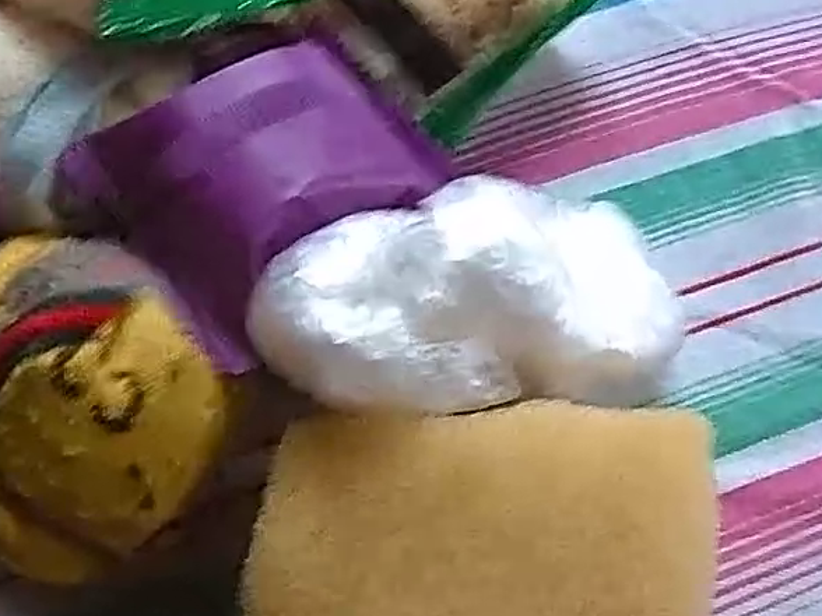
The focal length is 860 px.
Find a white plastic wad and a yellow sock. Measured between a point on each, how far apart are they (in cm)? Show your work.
White plastic wad: at (473, 305), depth: about 12.3 cm
Yellow sock: at (67, 423), depth: about 11.4 cm
Difference in the image plane: about 6.1 cm
Depth difference = 12.3 - 11.4 = 0.9 cm
Straight-line distance = sqrt(difference in the image plane^2 + depth difference^2) = sqrt(6.1^2 + 0.9^2) = 6.2 cm
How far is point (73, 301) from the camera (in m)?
0.115
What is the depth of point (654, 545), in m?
0.113
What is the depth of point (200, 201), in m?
0.134
